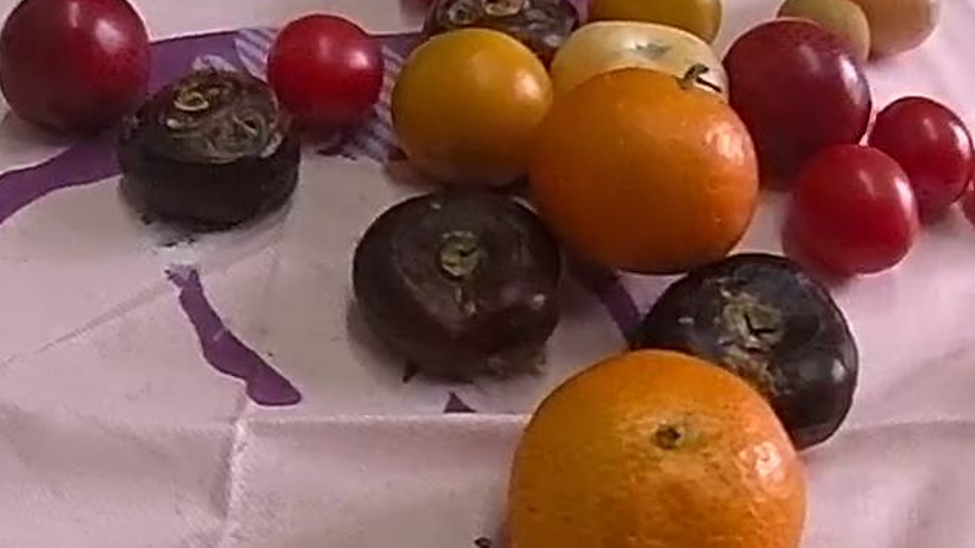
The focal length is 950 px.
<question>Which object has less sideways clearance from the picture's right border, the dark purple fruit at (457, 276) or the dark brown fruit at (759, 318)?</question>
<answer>The dark brown fruit.</answer>
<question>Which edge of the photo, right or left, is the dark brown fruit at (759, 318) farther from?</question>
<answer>Left.</answer>
